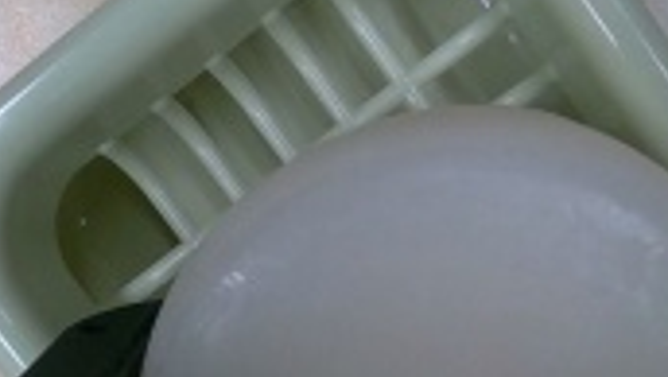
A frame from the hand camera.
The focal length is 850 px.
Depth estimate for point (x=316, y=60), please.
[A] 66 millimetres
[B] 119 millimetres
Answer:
B
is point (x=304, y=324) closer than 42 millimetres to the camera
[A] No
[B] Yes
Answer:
A
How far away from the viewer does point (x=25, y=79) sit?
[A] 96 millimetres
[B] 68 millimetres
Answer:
A
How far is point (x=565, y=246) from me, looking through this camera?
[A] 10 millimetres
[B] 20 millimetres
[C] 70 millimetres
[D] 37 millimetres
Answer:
C
